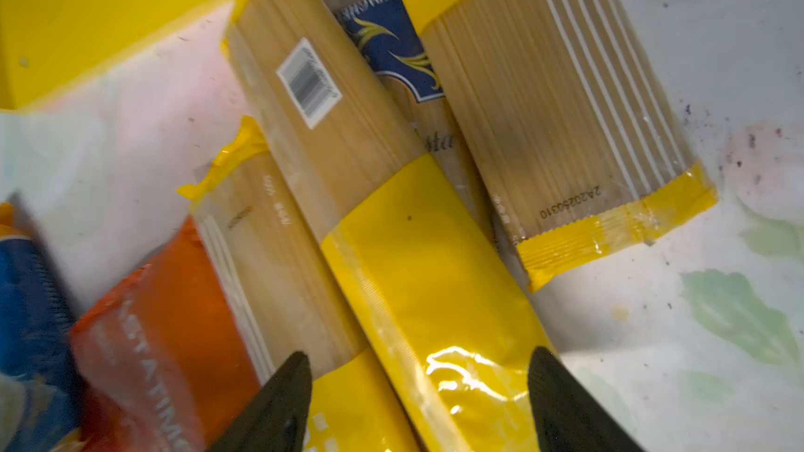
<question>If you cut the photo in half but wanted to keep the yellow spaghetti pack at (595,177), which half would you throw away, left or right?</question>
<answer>left</answer>
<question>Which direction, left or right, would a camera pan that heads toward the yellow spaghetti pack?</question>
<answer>right</answer>
